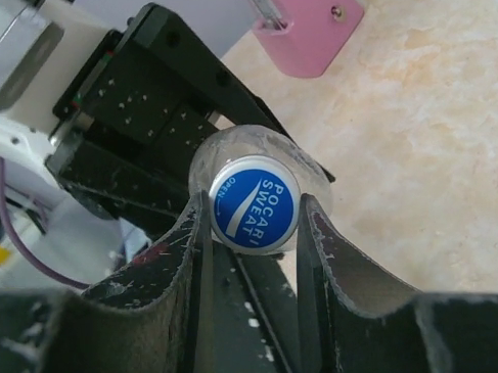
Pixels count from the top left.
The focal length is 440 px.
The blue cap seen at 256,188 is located 17mm from the end effector's fingertips.
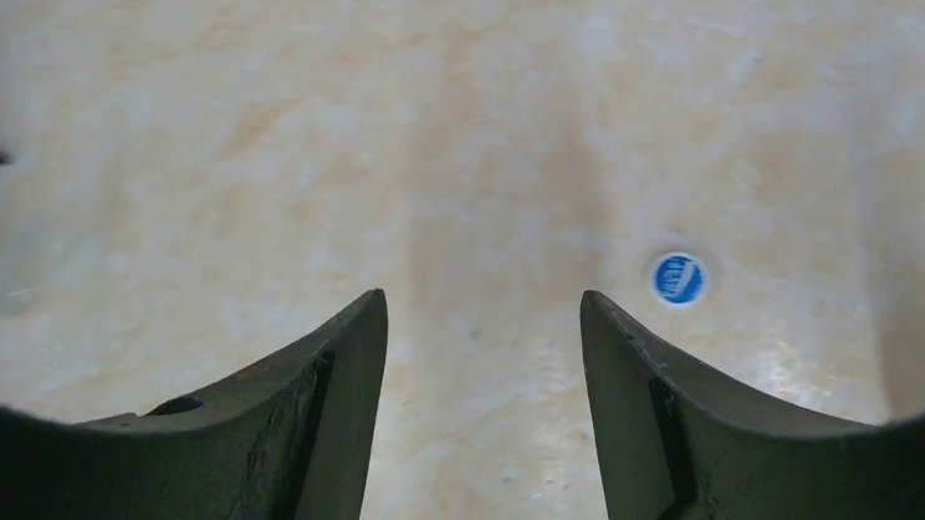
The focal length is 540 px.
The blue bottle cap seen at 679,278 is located 160mm from the end effector's fingertips.
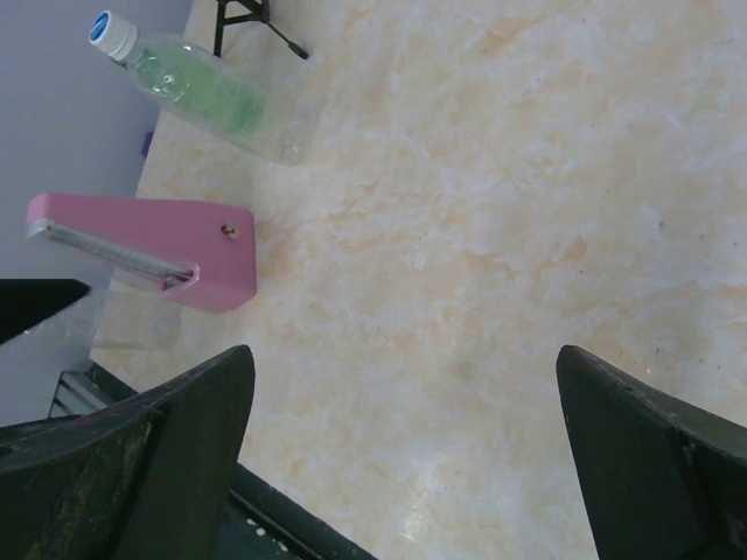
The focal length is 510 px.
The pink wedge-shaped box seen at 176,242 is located 441mm from the end effector's fingertips.
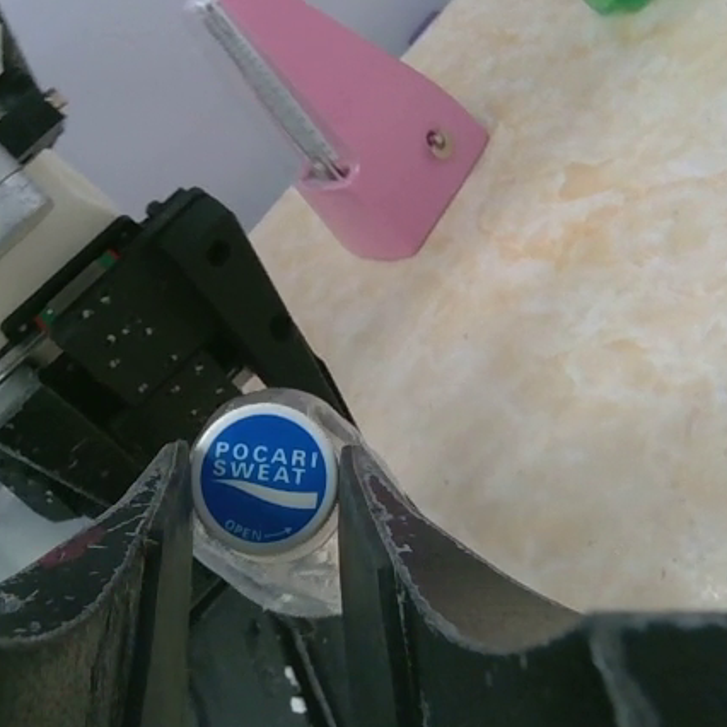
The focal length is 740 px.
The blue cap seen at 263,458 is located 11mm from the end effector's fingertips.
